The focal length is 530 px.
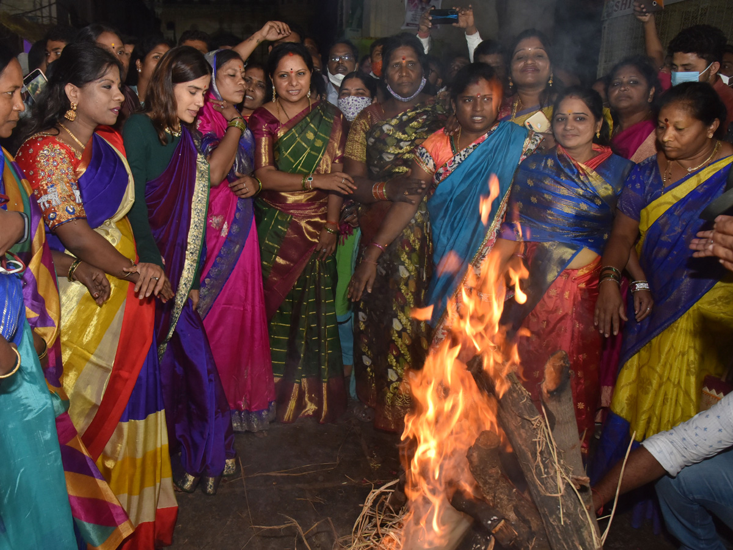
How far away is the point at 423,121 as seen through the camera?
343 cm

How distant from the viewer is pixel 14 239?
1.72 metres

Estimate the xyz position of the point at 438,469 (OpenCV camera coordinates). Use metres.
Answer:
(0.30, 0.79, 2.18)

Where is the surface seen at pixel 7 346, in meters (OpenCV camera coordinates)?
(-1.08, 0.21, 1.62)

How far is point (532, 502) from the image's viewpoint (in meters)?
1.93

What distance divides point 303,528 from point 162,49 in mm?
3121

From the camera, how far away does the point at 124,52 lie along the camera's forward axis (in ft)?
11.4

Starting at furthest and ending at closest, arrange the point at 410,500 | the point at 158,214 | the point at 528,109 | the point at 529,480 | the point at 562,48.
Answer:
the point at 562,48, the point at 528,109, the point at 158,214, the point at 410,500, the point at 529,480

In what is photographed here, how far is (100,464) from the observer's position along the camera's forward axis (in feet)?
8.09

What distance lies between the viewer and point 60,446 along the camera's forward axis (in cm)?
202

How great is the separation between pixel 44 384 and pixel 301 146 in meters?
2.26

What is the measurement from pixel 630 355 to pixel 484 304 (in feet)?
2.65

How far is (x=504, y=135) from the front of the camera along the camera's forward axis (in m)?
3.13

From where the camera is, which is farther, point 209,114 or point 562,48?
point 562,48

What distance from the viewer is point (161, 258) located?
8.44 ft

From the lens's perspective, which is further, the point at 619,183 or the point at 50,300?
the point at 619,183

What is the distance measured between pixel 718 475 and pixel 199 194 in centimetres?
272

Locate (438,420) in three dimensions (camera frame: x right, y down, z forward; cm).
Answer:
(31, 63, 231)

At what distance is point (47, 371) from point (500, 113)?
2870mm

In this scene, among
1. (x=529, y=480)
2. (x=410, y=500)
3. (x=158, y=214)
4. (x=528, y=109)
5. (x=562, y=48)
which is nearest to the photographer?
(x=529, y=480)

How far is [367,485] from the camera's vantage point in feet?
9.98

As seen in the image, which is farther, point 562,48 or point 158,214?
point 562,48

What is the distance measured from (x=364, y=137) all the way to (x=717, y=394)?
8.04 ft
